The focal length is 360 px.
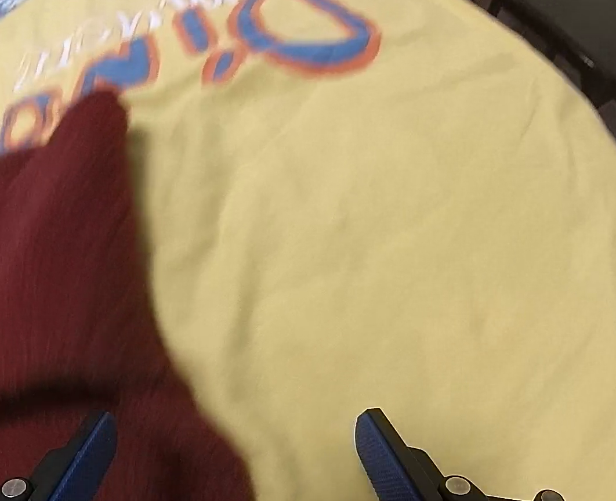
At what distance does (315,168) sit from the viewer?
20.2 centimetres

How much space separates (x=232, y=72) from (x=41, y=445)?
26.6 centimetres

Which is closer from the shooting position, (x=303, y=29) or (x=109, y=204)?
(x=109, y=204)

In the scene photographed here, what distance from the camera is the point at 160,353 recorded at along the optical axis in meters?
0.15

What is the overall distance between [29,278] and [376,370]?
187mm

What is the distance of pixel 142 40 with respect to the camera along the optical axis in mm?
286

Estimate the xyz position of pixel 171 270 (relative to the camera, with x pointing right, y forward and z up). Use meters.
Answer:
(-0.069, 0.172, -0.009)

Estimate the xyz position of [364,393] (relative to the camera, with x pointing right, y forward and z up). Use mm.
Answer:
(27, 149, -62)

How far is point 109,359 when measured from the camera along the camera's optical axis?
5.32 inches

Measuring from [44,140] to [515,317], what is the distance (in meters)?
0.34

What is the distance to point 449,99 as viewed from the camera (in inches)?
9.31

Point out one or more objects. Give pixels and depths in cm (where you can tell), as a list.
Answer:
- yellow cloth (420, 266): 17.7 cm
- sweater (14, 296): 14.9 cm
- dark chair (595, 5)

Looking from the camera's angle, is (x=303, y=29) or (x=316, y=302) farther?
(x=303, y=29)

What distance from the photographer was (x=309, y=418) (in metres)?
0.14

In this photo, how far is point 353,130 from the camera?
0.22 m

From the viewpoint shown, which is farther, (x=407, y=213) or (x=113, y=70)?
(x=113, y=70)

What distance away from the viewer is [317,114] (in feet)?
0.73

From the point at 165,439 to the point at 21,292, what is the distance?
0.12 m
